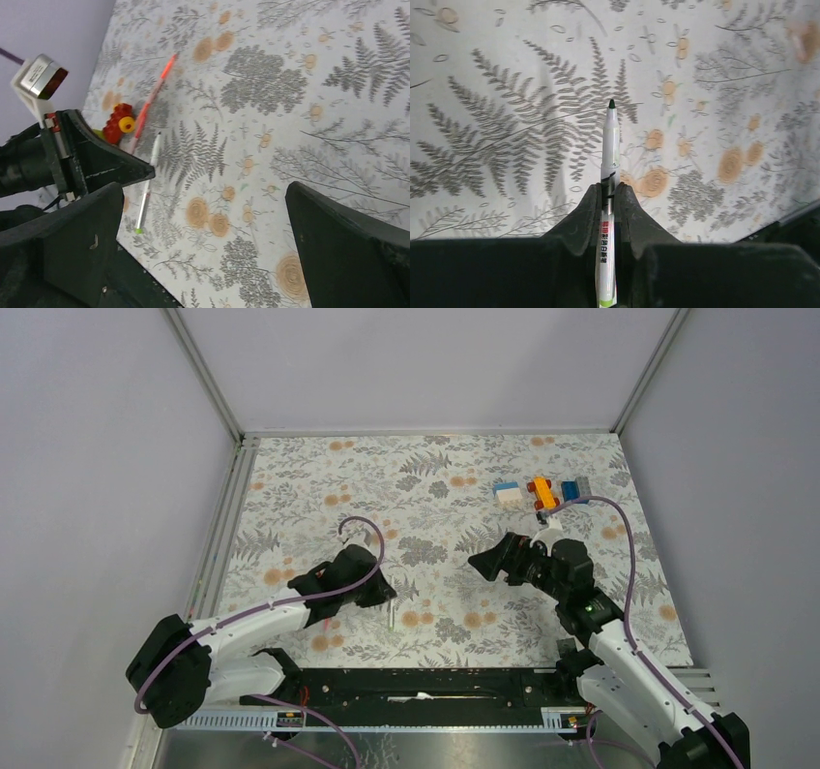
**Question:** Which way, and how far, should the hand shift sideways to be centered on the chunky red-and-yellow toy block @ (120, 121) (mm)? Roughly is fine.
**Answer:** Left 149mm.

**Question:** Along the gripper's axis, how far is the chunky red-and-yellow toy block @ (120, 121) ahead of the jaws (mm)? Roughly is fine.
**Answer:** 281mm.

